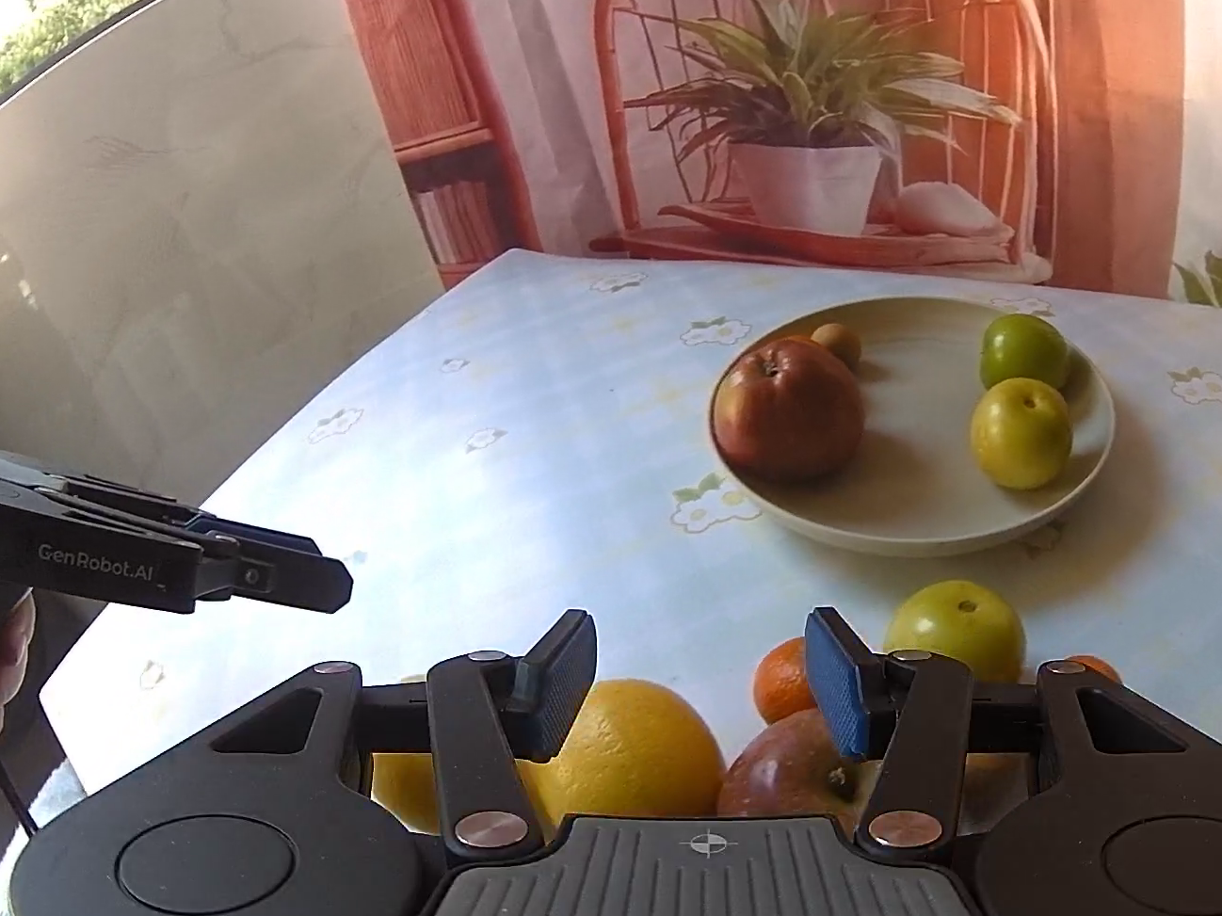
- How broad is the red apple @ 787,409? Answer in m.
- 0.066m.
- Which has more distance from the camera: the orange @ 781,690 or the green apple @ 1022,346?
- The green apple.
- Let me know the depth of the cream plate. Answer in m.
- 0.299m.
